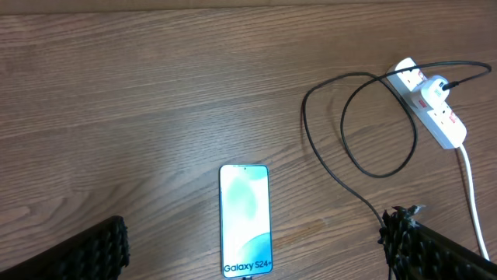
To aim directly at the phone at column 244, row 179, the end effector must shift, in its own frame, down.
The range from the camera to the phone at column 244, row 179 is 0.380 meters.
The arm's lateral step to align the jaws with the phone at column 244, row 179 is 0.007 meters left.
